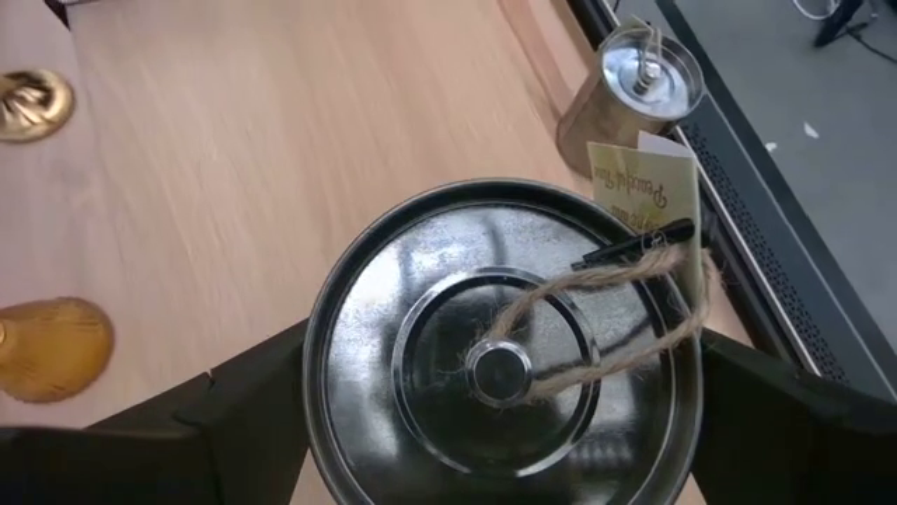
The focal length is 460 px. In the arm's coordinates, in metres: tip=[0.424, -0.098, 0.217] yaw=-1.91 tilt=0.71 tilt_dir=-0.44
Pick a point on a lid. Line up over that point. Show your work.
Lid: at (505, 365)
Spot straight below the gripper: (489, 332)
Error right in the image ≈ -0.002 m
Error up in the image ≈ -0.010 m
Image right, in the arm's axes = (cos(yaw), sin(yaw)) = (cos(-1.91), sin(-1.91)) = (-0.333, -0.943)
Image up, in the arm's axes = (-sin(yaw), cos(yaw)) = (0.943, -0.333)
Move = error right × image right + error up × image up = -0.002 × (-0.333, -0.943) + (-0.010) × (0.943, -0.333) = (-0.009, 0.005) m
Target = tip + move = (0.424, -0.098) + (-0.009, 0.005) = (0.415, -0.093) m
Distance to move = √((-0.009)² + 0.005²) = 0.010 m
Lined up before the move (within 0.02 m)? 0.010 < 0.02, so yes
